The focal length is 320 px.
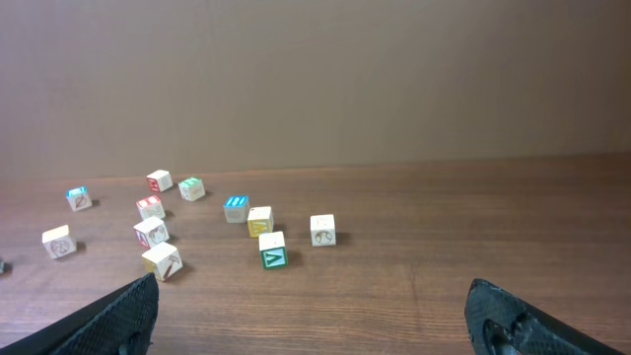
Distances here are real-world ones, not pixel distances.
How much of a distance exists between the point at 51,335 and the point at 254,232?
0.377 metres

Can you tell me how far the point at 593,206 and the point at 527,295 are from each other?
0.220 metres

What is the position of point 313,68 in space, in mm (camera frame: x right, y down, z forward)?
(1, -187, 553)

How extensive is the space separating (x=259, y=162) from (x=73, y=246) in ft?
1.078

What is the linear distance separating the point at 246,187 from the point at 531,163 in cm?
50.7

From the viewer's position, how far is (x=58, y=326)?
0.064 metres

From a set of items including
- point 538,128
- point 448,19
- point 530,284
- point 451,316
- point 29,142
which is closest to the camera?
point 451,316

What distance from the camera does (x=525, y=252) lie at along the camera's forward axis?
1.182 feet

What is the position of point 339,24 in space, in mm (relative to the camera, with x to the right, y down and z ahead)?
(44, -248, 518)

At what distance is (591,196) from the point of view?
0.450 meters

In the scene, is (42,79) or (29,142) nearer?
(42,79)

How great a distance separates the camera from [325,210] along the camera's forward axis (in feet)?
1.586

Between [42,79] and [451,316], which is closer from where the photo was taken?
[451,316]

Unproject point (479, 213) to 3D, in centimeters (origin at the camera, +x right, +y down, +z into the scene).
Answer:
(23.0, 5.1, 43.8)

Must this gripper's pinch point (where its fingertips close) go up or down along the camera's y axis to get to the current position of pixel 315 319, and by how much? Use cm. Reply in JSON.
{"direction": "down", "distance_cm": 10.3}

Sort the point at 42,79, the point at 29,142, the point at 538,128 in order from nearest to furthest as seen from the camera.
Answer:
the point at 538,128
the point at 42,79
the point at 29,142

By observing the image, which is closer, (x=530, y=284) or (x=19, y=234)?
(x=530, y=284)

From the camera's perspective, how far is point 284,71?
56.0 cm

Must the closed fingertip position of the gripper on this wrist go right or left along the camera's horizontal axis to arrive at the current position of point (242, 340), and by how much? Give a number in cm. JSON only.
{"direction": "left", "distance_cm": 6.5}

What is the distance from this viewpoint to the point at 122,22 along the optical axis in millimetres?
546

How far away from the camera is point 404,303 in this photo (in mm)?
313

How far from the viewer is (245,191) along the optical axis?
0.563m

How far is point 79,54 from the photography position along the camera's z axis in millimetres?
577

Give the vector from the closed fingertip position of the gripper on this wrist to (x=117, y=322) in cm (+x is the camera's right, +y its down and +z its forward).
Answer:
(-4.6, 0.0, -1.9)

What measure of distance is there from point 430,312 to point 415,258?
75 millimetres

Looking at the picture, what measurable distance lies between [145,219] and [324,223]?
11.31 inches

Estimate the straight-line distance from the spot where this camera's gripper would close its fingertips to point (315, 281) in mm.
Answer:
270
